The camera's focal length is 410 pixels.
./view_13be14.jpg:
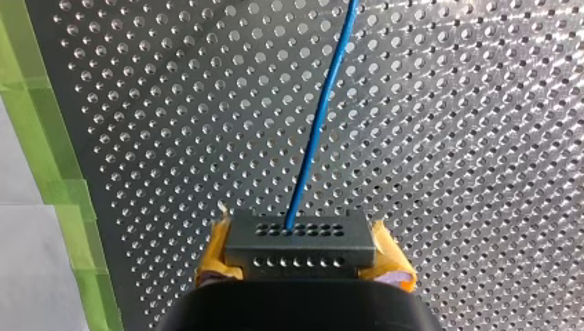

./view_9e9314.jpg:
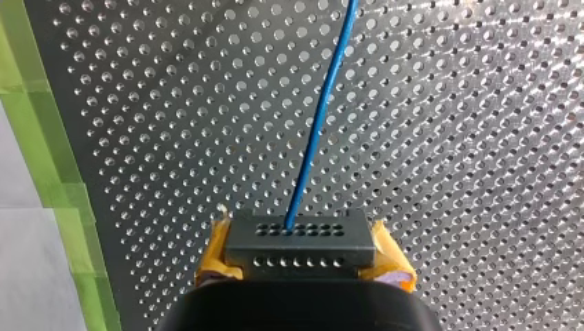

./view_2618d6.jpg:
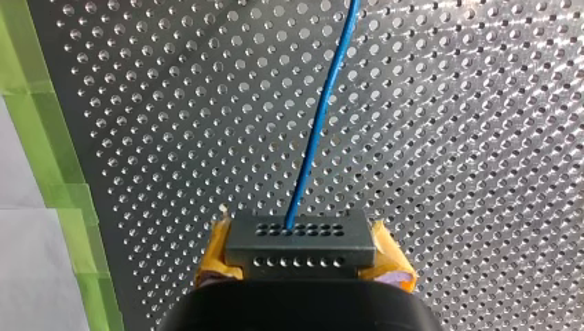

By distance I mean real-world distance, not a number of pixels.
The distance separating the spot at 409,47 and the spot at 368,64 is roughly 3.8 cm.
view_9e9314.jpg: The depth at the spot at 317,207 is 42.7 cm.
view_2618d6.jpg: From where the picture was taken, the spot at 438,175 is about 41.1 cm away.
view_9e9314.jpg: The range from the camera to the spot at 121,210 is 43.0 cm.
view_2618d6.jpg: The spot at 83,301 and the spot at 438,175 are 41.7 cm apart.
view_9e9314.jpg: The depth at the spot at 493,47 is 36.3 cm.
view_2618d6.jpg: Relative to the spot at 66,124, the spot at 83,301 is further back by 8.3 cm.
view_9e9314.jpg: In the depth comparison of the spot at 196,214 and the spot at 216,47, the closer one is the spot at 216,47.
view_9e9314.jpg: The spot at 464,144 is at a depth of 39.8 cm.
